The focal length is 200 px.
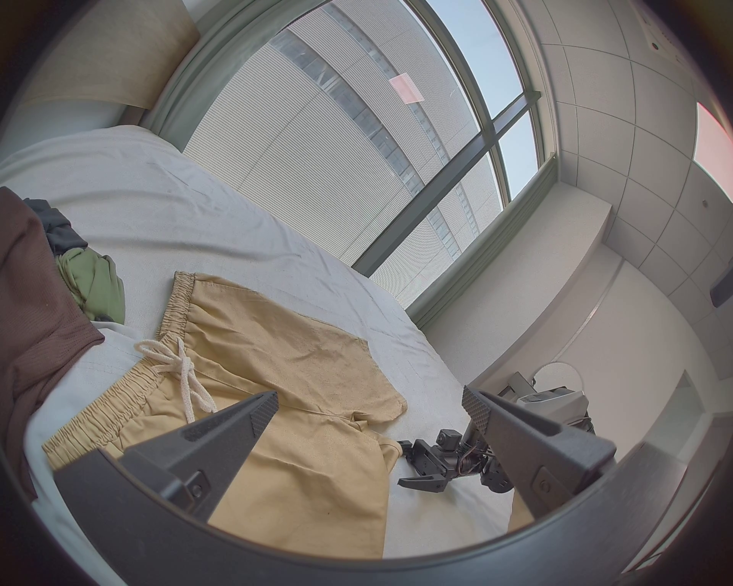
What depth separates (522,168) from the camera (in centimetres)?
165.2

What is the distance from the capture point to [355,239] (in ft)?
4.56

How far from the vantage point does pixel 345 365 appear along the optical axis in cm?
41.3

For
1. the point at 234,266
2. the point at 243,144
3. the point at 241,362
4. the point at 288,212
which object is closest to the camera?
the point at 241,362

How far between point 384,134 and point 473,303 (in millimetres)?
1824

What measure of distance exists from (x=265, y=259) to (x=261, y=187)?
0.68 meters

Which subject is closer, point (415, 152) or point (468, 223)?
point (415, 152)

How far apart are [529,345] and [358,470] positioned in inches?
113.44

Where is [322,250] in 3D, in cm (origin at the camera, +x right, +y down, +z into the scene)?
(-24.3, -24.3, 109.7)

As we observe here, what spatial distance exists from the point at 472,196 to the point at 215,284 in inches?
78.48

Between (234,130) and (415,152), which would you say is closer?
(234,130)

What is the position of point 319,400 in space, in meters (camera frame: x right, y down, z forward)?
(-0.070, 0.163, 0.276)

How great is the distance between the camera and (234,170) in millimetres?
780

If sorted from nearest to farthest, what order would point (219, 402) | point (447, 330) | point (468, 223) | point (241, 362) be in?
1. point (219, 402)
2. point (241, 362)
3. point (468, 223)
4. point (447, 330)

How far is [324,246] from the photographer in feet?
4.29

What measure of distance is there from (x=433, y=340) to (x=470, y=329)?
0.43 meters

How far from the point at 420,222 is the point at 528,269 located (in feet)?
4.77

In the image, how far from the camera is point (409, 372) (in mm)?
645

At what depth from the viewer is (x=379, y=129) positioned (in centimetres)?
99.8

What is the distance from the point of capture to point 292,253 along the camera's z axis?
68.1 cm

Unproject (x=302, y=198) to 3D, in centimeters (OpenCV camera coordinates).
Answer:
(-36.8, -54.5, 105.7)

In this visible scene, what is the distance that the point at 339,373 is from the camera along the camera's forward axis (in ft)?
1.24
